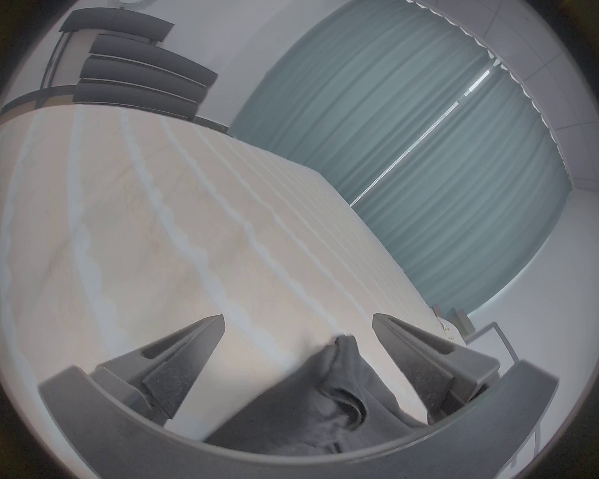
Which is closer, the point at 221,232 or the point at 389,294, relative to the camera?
the point at 221,232

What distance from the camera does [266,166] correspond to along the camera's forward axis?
41.2 centimetres

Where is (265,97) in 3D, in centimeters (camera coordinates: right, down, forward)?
(-35.5, -150.4, 135.6)

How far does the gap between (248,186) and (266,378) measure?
0.262m

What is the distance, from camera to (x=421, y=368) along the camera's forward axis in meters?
0.045

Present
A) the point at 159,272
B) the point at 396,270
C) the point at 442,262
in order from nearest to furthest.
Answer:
the point at 159,272 < the point at 396,270 < the point at 442,262

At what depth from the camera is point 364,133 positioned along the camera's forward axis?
114.5cm

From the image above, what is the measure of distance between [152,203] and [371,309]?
0.360m

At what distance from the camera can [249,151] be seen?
0.402m

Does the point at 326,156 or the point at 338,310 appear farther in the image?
the point at 326,156

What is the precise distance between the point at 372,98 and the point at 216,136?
1.432 metres

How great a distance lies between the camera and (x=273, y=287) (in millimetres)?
161

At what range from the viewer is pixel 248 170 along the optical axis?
30.9 centimetres

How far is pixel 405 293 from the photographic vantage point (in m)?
0.593

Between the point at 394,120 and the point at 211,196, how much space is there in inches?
60.00

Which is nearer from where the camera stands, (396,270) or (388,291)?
(388,291)

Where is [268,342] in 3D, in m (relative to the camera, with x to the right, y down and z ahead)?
(-0.025, 0.083, 0.116)

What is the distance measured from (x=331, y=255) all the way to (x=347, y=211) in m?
0.593

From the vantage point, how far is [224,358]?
86mm

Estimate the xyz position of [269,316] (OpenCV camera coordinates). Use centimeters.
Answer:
(-2.7, 6.8, 13.4)

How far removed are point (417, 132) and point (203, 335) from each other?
1622 mm

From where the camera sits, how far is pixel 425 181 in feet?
3.471

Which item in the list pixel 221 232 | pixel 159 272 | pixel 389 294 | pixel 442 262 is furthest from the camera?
pixel 442 262
